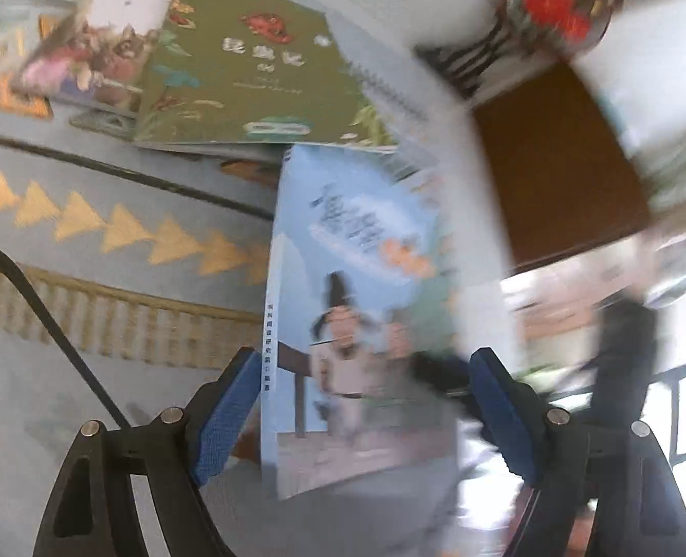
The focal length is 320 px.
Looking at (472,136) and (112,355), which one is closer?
(112,355)

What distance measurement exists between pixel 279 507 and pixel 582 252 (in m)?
0.452

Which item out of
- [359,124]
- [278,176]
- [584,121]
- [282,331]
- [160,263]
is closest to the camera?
[160,263]

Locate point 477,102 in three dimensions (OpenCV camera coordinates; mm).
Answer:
(253, -338, 501)

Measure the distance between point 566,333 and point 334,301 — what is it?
154.0cm

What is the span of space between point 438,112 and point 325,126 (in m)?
0.242

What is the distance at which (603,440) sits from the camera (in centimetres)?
5.4

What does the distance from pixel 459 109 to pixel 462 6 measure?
0.602 ft

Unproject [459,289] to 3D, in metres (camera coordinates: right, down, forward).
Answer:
(0.102, 0.010, 0.266)

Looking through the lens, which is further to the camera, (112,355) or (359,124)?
(359,124)

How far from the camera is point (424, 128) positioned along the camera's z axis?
12.21 inches

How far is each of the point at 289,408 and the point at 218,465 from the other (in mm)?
67

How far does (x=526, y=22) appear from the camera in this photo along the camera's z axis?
311 millimetres

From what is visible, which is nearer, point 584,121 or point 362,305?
point 362,305

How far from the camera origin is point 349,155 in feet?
0.696

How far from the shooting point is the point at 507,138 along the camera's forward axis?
47.7 centimetres

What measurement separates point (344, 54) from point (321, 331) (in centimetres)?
25.9

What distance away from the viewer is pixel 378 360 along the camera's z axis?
18.1 centimetres

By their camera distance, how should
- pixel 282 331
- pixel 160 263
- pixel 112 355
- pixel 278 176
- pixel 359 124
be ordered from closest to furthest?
1. pixel 112 355
2. pixel 160 263
3. pixel 282 331
4. pixel 278 176
5. pixel 359 124

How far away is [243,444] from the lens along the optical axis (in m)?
0.122

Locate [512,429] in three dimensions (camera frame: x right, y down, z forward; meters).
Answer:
(0.045, 0.042, 0.070)

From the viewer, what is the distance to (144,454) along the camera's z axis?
5.7 centimetres

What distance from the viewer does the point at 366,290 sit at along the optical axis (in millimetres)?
189
